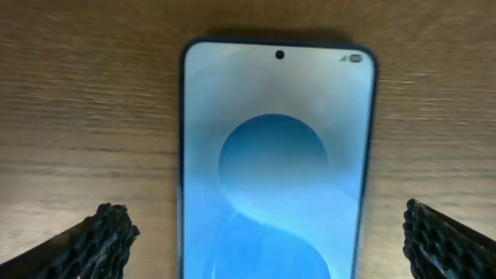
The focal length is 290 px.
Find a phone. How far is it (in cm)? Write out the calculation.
Pixel: (276, 97)
Opposite edges: (180, 158), (366, 162)
Size in the image = sqrt((366 - 180)^2 + (162 - 158)^2) = 186 px
Actual size ≈ 7.6 cm
Depth = focal length * actual size / size in the image = 290 * 7.6 / 186 = 11.8 cm
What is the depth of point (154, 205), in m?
0.13
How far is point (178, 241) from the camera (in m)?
0.13
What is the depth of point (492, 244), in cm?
6.6
